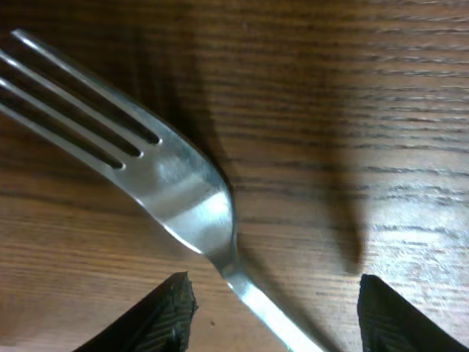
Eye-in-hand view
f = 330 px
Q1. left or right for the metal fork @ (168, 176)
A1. Left, that's it.

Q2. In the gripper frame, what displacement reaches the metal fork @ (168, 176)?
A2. The gripper should go 2.8 cm to the left, 3.3 cm up and 0.8 cm forward.

